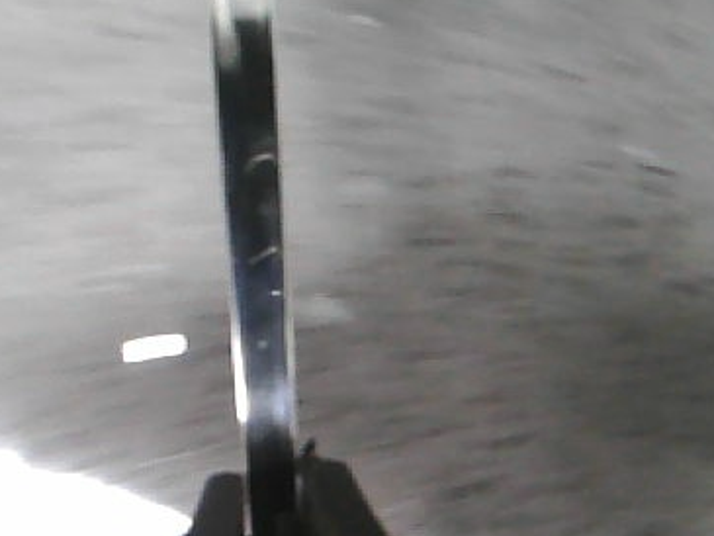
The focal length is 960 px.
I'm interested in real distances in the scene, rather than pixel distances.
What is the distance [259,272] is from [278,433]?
0.018m

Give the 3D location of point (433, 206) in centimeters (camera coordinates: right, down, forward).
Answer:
(1.3, -1.0, 16.4)

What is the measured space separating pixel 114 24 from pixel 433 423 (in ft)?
0.283

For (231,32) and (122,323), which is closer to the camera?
(231,32)

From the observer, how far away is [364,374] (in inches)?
6.50

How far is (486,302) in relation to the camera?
0.544 feet

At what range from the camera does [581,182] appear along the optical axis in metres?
0.166

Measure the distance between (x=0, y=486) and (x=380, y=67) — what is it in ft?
0.316

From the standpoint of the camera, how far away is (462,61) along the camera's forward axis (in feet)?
0.536

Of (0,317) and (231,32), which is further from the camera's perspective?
(0,317)

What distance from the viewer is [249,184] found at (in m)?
0.095

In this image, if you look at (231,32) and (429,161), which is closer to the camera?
(231,32)

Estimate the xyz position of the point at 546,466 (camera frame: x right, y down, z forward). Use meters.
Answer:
(0.032, 0.034, 0.168)

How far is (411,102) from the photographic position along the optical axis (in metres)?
0.163

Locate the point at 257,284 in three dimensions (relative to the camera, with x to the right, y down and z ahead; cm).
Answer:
(-1.1, 0.2, 10.1)

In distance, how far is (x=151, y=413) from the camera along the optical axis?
163 millimetres

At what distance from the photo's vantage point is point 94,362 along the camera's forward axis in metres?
0.162

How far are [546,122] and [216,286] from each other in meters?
0.062

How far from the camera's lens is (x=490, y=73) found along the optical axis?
0.537 ft

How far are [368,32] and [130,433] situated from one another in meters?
0.079

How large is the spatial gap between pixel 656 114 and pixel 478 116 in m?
0.029
